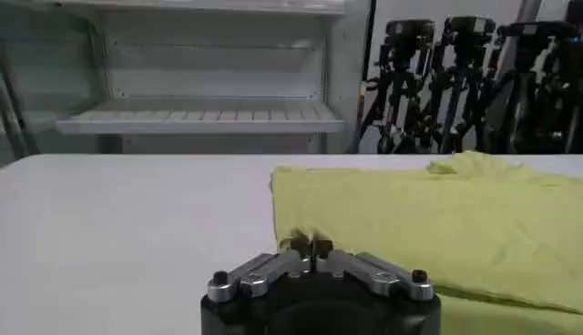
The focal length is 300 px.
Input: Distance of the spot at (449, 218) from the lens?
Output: 37.2 cm
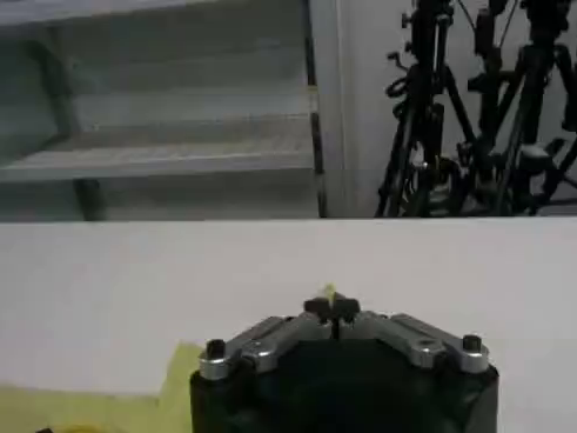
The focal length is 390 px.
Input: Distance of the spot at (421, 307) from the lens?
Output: 29.4 cm
